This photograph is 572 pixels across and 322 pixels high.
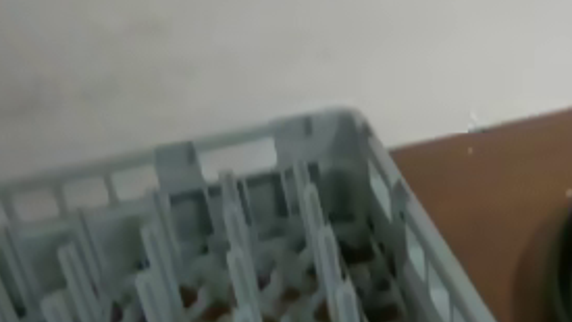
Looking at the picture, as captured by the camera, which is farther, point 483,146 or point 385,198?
point 483,146

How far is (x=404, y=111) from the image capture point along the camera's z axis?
67.2cm

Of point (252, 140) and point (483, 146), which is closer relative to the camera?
point (252, 140)

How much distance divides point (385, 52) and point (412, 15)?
4.4 centimetres

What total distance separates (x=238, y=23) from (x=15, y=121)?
221 millimetres

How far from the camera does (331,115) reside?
54.2 cm

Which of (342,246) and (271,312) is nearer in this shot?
(271,312)

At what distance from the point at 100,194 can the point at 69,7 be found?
0.556 ft

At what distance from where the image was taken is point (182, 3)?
1.979ft

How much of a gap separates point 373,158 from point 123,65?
270mm

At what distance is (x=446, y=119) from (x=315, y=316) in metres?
0.297

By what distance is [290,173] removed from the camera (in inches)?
21.98

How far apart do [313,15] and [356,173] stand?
0.167 metres

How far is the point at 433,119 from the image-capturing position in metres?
0.680

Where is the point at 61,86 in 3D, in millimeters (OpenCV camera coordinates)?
(-202, -69, 624)

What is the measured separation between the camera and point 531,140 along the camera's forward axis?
25.53 inches

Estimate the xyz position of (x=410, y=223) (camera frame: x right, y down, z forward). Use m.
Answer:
(0.075, 0.036, 0.400)

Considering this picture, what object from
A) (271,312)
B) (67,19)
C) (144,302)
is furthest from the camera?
(67,19)

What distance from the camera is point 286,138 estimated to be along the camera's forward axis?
547 millimetres

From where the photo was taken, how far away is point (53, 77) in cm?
62.0

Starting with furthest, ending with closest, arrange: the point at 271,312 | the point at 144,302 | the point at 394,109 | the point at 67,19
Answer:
the point at 394,109 > the point at 67,19 > the point at 271,312 > the point at 144,302

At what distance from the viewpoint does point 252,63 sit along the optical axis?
63.4cm

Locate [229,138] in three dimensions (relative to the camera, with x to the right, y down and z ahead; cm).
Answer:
(-4.4, -1.9, 54.6)
